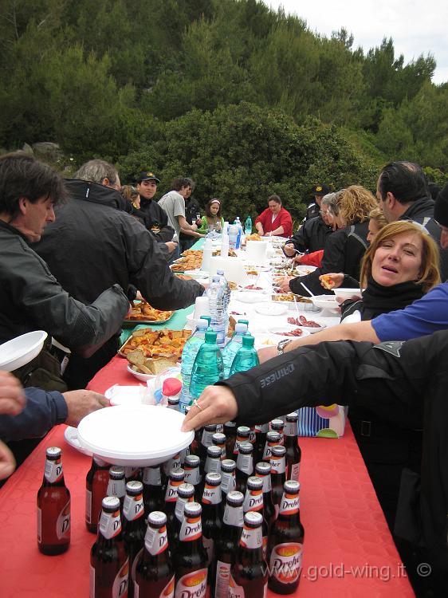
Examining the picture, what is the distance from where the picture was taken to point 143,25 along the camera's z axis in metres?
24.8

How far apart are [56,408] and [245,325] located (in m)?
0.71

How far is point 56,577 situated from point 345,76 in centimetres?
2311

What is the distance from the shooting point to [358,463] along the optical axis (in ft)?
5.61

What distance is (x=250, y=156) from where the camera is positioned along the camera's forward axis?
1579cm

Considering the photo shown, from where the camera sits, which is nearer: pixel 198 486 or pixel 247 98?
pixel 198 486

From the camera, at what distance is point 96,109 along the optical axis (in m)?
17.6

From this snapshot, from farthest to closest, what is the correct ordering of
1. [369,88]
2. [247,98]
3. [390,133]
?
1. [369,88]
2. [390,133]
3. [247,98]

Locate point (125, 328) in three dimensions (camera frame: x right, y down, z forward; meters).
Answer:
(-0.63, 0.19, 3.22)

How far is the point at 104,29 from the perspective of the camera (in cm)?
2239

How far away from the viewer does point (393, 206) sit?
3516 mm

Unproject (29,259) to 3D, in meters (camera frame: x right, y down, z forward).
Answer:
(-0.78, -0.16, 2.04)

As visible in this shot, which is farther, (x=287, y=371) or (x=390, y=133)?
(x=390, y=133)

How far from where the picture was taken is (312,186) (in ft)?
50.2

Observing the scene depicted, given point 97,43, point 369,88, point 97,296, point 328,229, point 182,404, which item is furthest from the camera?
point 369,88

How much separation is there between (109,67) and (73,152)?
567cm

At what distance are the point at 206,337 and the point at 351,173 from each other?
50.2ft

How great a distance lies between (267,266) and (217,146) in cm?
1139

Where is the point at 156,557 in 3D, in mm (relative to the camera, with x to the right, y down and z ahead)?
(-127, 486, 949)

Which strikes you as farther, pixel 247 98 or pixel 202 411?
pixel 247 98

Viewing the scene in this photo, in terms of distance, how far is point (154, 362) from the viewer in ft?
7.48

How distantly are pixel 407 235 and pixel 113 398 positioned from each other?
1539mm

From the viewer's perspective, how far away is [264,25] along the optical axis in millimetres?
24828
